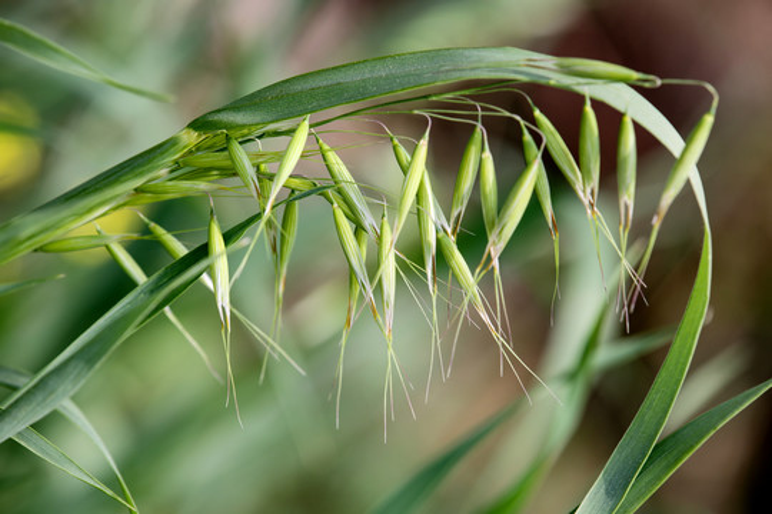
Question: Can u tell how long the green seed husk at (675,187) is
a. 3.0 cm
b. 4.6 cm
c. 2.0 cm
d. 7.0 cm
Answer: b. 4.6 cm

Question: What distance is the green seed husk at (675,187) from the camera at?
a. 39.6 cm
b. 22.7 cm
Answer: b. 22.7 cm

